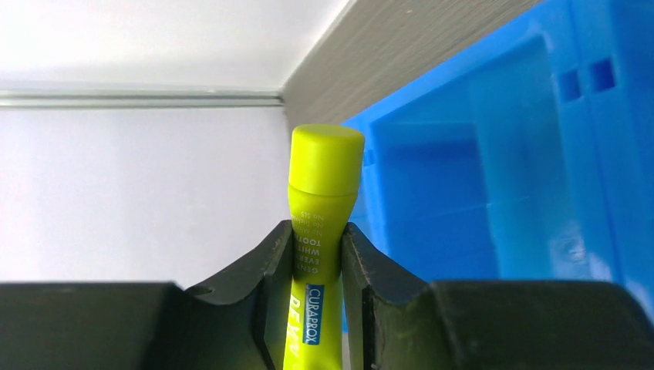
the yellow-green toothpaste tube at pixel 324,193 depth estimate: 0.123 metres
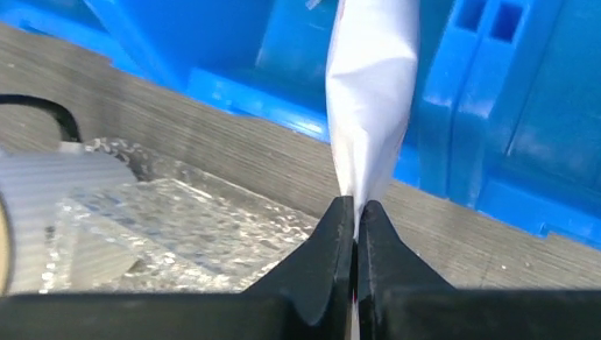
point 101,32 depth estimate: 0.289 metres
